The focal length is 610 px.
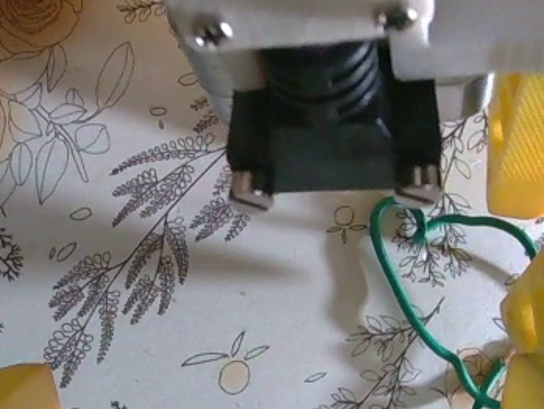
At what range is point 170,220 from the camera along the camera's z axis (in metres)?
0.163

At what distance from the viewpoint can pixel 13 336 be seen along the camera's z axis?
152mm

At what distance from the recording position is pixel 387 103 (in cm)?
6.6

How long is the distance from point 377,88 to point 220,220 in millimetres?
105

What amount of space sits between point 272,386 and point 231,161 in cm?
9.9

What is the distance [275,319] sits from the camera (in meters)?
0.163

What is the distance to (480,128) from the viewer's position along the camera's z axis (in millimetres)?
182

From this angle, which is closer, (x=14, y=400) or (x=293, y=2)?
(x=293, y=2)

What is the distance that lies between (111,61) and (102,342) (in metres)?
0.075

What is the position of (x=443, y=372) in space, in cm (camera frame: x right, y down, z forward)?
(4.7, 4.5, 16.8)

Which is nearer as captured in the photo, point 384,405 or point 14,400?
point 14,400

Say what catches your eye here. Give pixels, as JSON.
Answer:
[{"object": "green cable", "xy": [410, 317]}]

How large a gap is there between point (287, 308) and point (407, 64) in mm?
112

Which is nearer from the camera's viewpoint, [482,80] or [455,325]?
[482,80]

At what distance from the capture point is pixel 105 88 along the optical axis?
0.165m

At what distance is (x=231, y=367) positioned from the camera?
0.159m

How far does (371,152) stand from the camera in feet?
0.235

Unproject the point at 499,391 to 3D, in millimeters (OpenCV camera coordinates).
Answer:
(63, 51, 170)
